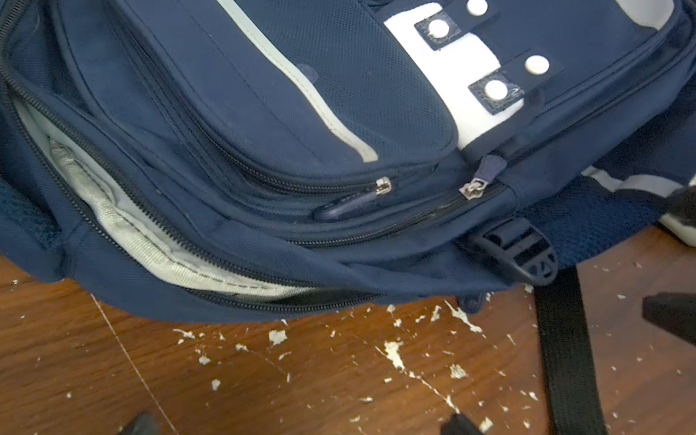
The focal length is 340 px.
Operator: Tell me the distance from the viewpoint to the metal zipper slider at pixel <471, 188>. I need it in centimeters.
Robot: 17.6 centimeters.
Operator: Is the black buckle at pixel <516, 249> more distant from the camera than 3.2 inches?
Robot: Yes.
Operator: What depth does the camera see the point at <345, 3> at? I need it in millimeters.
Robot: 183 millimeters.
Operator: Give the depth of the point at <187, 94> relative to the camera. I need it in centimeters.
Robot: 12.6 centimeters.
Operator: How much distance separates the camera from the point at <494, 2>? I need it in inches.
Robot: 8.2 inches.
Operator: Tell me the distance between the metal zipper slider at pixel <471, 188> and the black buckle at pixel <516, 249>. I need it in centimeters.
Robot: 3.9 centimeters.
